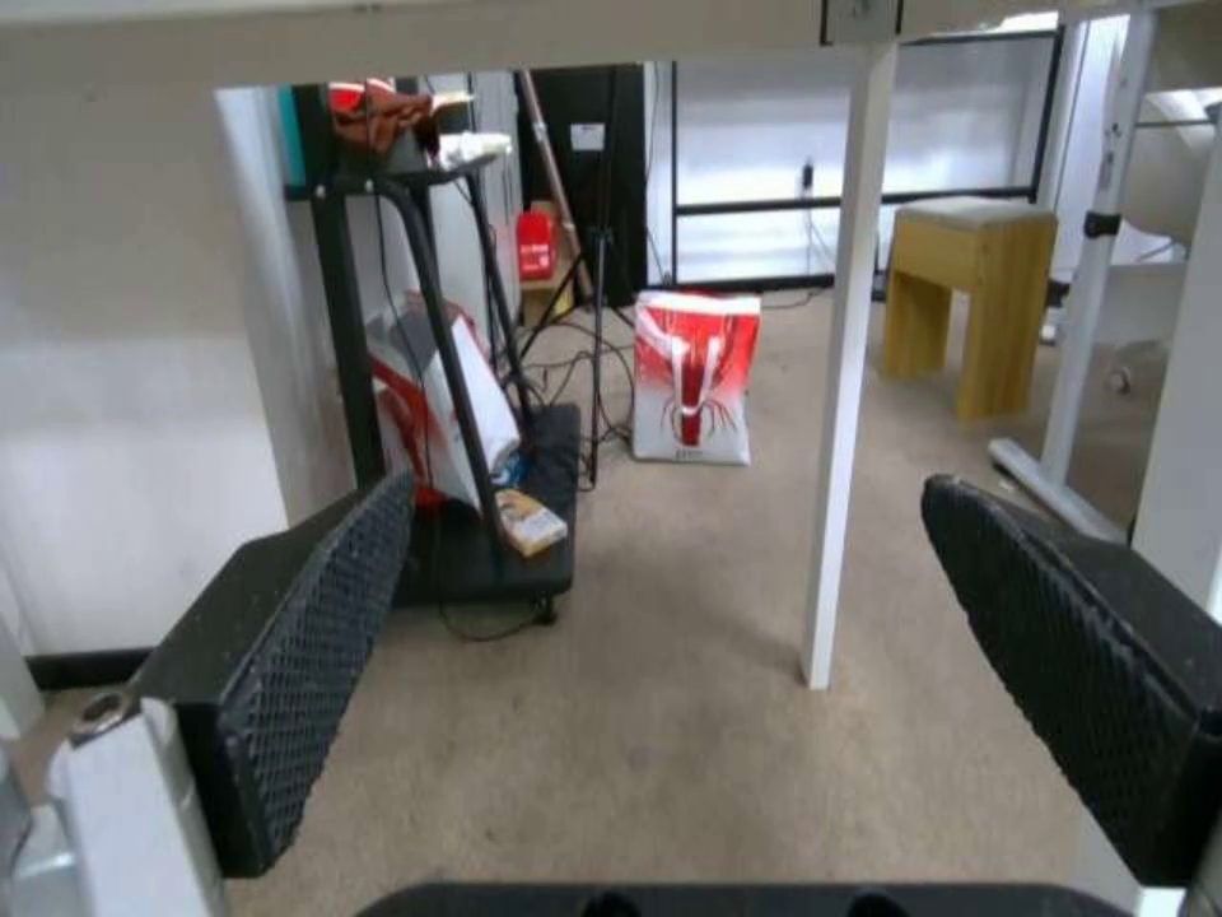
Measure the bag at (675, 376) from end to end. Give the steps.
Real size ≈ 26.5 cm
Edge pixels: (635, 374), (747, 380)
Size in pixels = √((747 − 635)² + (380 − 374)²) = 112 px
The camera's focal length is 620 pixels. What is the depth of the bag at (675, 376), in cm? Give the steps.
Distance = focal length × real size / size in pixels = 620 × 26.5 / 112 = 146.7 cm
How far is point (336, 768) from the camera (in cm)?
84.8
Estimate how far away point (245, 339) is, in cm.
84.6
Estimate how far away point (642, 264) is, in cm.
283.3
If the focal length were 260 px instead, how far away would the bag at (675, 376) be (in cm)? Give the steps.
Distance = focal length × real size / size in pixels = 260 × 26.5 / 112 = 61.5 cm
